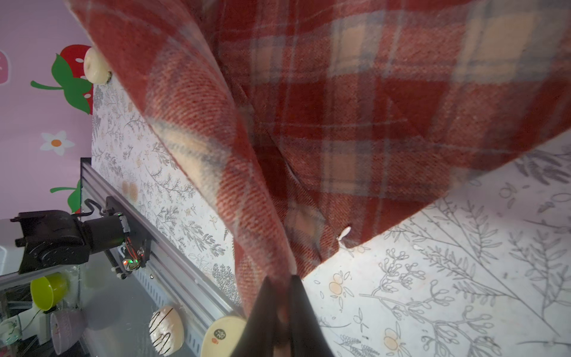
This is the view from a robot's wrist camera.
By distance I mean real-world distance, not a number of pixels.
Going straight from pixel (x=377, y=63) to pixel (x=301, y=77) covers 0.066 meters.
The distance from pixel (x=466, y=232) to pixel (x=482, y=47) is 0.113 meters.
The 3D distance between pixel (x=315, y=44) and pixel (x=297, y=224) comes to 0.157 meters.
